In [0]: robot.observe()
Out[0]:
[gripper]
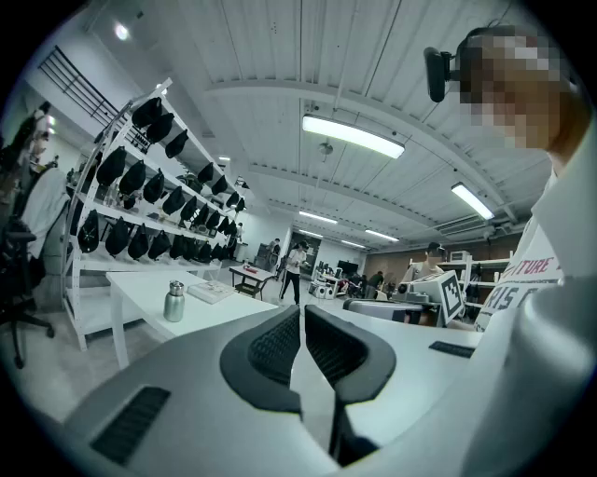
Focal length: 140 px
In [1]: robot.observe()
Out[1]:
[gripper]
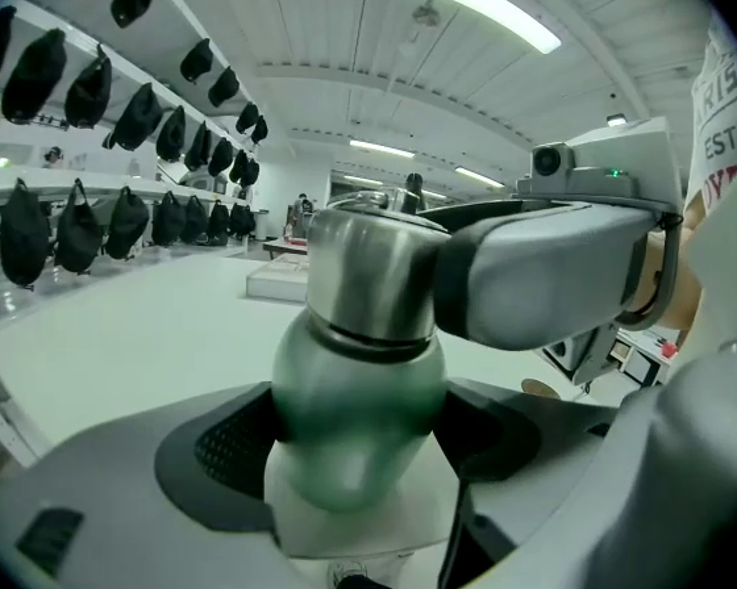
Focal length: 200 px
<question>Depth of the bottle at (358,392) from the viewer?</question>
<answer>0.07 m.</answer>
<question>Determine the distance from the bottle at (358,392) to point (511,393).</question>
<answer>0.07 m.</answer>
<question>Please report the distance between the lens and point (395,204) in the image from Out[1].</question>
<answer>0.07 m.</answer>
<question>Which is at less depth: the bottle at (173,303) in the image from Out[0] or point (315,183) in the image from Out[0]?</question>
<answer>The bottle at (173,303) in the image from Out[0].</answer>
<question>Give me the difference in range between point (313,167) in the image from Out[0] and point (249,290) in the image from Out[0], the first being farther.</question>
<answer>0.37 m.</answer>
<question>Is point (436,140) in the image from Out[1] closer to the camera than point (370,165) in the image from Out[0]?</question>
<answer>No.</answer>
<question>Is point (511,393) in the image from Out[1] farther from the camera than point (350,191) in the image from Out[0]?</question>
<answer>No.</answer>
